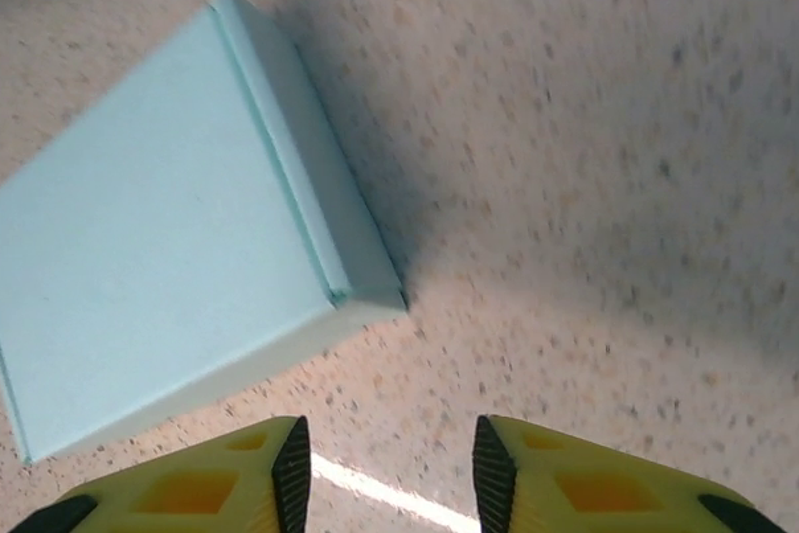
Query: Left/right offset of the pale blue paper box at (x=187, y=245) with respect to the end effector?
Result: left: 2.4 inches
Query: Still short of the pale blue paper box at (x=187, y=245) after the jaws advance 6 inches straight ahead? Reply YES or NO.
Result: NO
